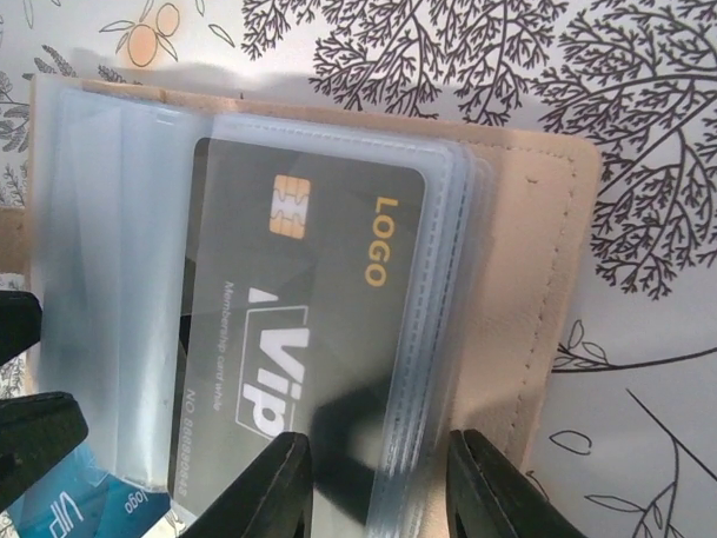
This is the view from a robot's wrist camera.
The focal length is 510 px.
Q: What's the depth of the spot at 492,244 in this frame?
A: 8.6 centimetres
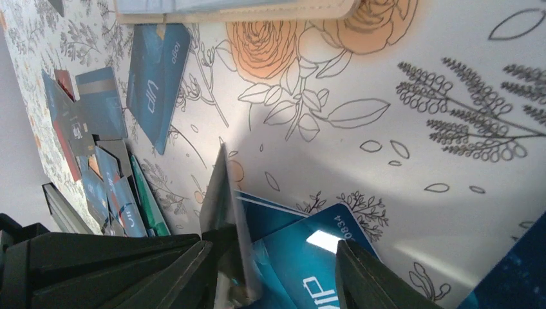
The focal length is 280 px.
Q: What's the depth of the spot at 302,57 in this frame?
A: 9.3 centimetres
